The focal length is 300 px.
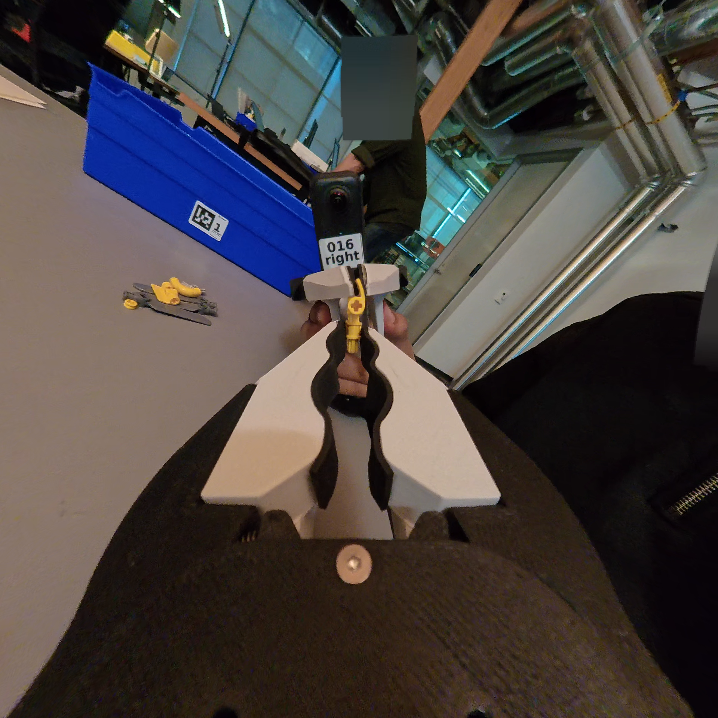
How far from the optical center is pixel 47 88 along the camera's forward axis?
1.603 m

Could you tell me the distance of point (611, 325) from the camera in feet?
1.034

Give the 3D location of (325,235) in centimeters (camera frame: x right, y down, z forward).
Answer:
(-3.0, -11.1, 26.9)

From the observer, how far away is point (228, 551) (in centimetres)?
5.2

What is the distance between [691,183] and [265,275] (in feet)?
10.837

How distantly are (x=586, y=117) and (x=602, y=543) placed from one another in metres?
3.748

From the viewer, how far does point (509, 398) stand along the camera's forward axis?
0.365 meters

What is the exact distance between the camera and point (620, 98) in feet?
6.801

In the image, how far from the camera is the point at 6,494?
108 millimetres

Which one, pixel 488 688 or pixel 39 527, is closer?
pixel 488 688

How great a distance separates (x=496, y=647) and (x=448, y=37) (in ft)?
14.436

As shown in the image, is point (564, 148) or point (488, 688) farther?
point (564, 148)

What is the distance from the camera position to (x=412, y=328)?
12.341 feet

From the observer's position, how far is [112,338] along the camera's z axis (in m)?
0.190

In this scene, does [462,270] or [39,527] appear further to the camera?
[462,270]

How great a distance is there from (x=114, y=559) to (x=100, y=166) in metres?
0.453

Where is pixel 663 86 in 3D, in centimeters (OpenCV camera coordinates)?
(188.8, -168.4, 186.5)

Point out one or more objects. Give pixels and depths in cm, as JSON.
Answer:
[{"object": "small yellow pin", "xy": [352, 330], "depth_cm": 13.7}, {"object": "grey worktop", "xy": [97, 388], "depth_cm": 15.8}]
